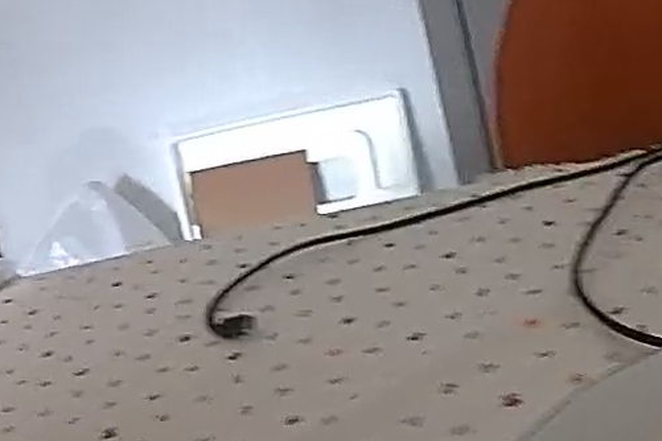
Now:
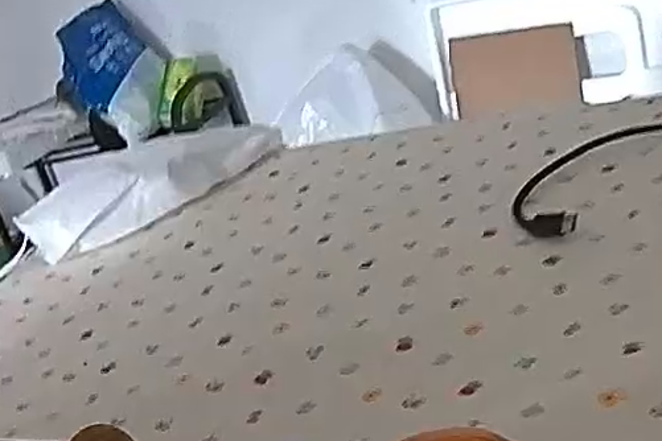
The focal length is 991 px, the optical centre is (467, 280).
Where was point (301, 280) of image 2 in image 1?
[27, 389]
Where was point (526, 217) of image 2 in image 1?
[216, 322]
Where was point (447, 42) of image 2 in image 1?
[188, 175]
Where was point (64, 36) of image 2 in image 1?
out of view
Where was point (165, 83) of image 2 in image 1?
out of view
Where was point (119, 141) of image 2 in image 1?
out of view
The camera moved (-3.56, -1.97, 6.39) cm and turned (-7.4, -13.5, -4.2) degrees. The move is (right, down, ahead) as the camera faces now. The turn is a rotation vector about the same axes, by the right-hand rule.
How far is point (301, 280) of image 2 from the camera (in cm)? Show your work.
Same point in image 1: (27, 389)
Lens distortion: too large to triangulate
Depth ~ 44.7 cm
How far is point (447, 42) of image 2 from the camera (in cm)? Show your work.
Same point in image 1: (188, 175)
Lens distortion: too large to triangulate
Depth ~ 180.5 cm
